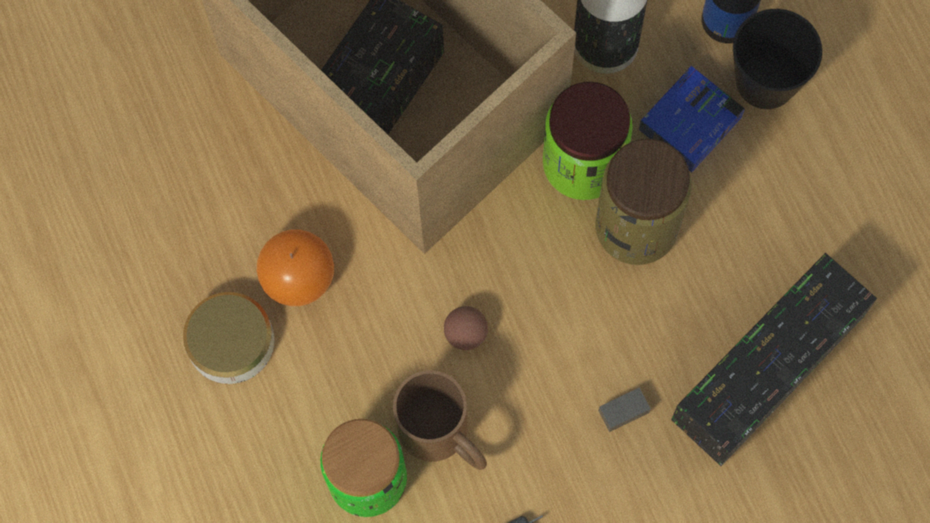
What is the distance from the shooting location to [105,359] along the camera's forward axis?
6.129 ft

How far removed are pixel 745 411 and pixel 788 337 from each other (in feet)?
0.272

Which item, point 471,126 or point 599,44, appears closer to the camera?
point 471,126

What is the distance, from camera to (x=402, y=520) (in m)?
1.819

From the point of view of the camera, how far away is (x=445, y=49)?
77.03 inches

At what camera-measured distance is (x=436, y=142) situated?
192.7 centimetres

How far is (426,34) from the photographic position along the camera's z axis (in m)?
1.886

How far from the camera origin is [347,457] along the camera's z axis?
172.4 centimetres

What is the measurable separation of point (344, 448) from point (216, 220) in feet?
1.019

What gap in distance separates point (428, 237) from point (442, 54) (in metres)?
0.209

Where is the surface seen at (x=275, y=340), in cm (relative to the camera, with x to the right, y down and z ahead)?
(-18.6, 7.7, 187.2)

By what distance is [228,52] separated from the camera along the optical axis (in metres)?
1.919

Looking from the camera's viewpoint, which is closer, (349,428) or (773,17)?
(349,428)

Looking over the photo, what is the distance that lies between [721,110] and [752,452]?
0.341 m

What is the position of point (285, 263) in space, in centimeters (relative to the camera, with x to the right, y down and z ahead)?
(-17.0, 0.2, 182.3)

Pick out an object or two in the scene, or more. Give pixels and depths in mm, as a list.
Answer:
- box (772, 359): 1791 mm
- cup (774, 57): 1949 mm

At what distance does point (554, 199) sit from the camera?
1.911 meters

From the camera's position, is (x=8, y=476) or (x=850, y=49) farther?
(x=850, y=49)
